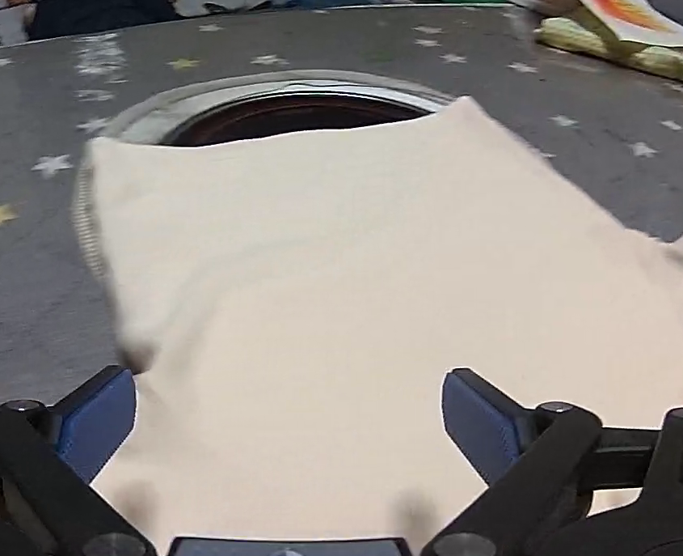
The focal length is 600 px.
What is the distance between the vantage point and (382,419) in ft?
0.72

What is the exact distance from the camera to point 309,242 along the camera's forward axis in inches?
12.15

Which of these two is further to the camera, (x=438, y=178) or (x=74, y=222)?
(x=438, y=178)

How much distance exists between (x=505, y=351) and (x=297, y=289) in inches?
3.88

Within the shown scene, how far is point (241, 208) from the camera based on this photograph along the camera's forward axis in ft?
1.07

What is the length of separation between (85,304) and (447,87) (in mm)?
354

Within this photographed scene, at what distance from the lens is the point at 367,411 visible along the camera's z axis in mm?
223

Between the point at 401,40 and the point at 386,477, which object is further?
the point at 401,40

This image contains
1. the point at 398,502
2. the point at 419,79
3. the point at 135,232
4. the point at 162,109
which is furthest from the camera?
the point at 419,79

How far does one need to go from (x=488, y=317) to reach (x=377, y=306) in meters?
0.05

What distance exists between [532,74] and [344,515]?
18.86 inches

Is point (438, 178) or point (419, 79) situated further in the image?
point (419, 79)

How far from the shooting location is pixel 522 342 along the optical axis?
0.26 meters

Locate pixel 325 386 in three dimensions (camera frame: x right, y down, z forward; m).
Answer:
(-0.006, 0.042, 0.233)

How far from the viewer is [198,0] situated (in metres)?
1.64

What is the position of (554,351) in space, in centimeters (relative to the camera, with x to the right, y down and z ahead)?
(9.3, 3.3, 24.9)

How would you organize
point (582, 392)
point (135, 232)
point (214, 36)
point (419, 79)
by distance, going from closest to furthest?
point (582, 392) < point (135, 232) < point (419, 79) < point (214, 36)

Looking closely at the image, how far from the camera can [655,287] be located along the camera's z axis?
27.7cm

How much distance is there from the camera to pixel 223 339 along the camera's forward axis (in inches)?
9.68

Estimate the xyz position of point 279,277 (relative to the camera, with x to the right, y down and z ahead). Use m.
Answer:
(-0.029, 0.000, 0.284)

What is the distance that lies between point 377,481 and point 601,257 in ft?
0.60

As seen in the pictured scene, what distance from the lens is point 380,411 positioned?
224 mm

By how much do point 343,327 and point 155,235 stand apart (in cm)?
11.0
